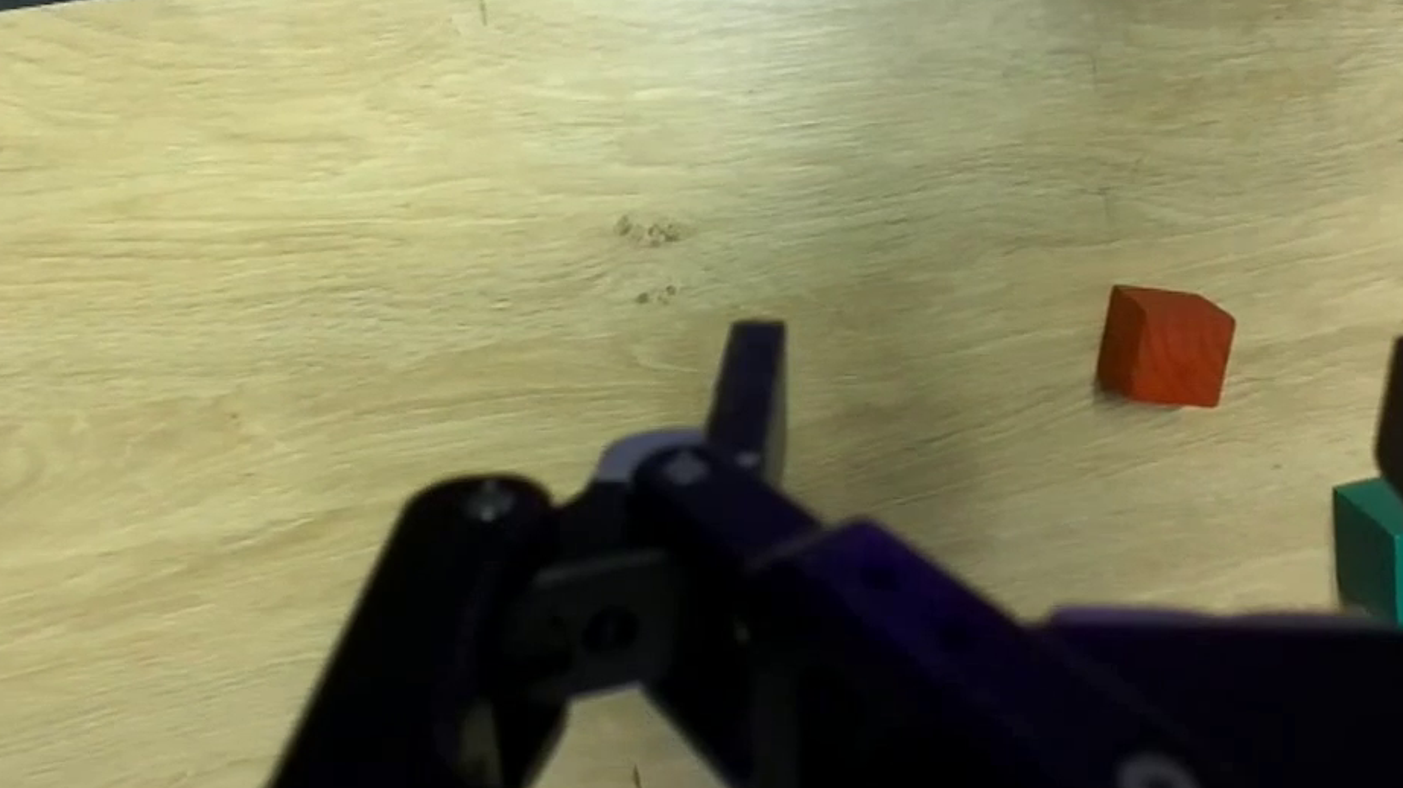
<question>With the camera turned upside down around its lens axis, which side of the green cube @ [1399, 560] would the red cube @ [1169, 346] be on, left or right?</question>
<answer>right</answer>
<question>Which direction should the green cube @ [1399, 560] be nudged, left or right, to bring it sideways toward the red cube @ [1169, 346] in the picture?</question>
<answer>left</answer>
